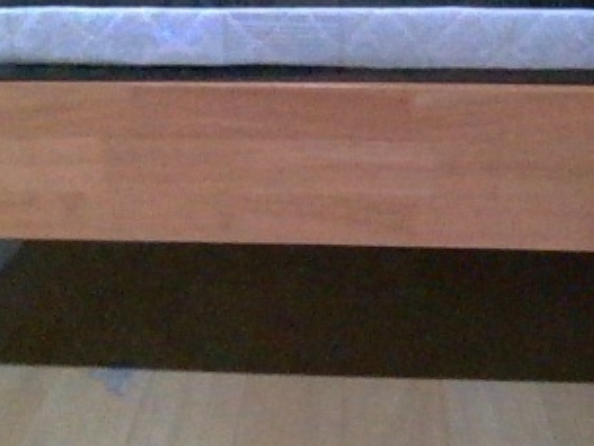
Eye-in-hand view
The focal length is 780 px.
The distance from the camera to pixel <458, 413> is 965 mm.
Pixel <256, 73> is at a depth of 793 mm.
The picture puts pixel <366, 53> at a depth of 784 mm.
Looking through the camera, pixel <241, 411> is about 982 mm away.
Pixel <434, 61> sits 785 mm from the camera.
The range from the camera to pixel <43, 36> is 804 mm.
